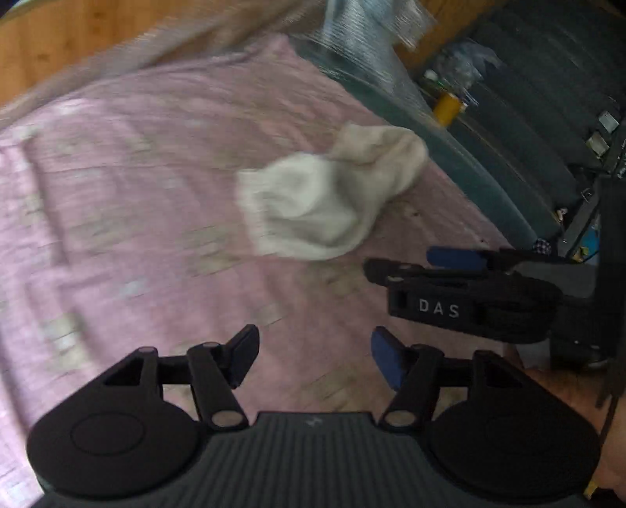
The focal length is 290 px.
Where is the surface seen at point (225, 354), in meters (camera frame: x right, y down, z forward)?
(-0.032, 0.031, 0.099)

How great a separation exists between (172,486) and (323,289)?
10.56 inches

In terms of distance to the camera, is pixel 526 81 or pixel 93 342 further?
pixel 526 81

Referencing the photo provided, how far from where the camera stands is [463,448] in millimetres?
47

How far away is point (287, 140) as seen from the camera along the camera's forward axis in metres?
0.40

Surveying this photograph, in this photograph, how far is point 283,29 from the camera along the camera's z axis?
1.645 ft

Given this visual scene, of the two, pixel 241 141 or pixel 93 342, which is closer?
pixel 93 342

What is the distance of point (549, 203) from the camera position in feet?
3.60

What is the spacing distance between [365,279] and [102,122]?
0.45m

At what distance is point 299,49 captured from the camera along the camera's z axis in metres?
0.56

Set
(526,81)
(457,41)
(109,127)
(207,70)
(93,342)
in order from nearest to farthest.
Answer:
(93,342)
(109,127)
(207,70)
(526,81)
(457,41)

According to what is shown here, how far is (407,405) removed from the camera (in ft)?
0.21

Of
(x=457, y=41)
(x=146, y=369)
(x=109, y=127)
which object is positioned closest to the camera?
(x=146, y=369)

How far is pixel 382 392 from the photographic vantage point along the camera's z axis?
0.27 m

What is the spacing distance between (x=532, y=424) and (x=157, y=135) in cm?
46.3

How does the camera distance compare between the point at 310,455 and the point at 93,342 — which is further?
the point at 93,342

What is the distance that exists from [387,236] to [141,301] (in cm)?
29.4

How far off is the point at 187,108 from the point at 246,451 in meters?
0.48

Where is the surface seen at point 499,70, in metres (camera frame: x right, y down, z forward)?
(1.049, -1.130, 1.125)

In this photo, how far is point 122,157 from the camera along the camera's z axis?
0.31 metres

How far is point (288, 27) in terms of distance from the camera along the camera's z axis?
0.50m

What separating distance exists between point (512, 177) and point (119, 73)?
155.7 cm

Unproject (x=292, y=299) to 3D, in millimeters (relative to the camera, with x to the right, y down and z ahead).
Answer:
(-21, 29, 288)
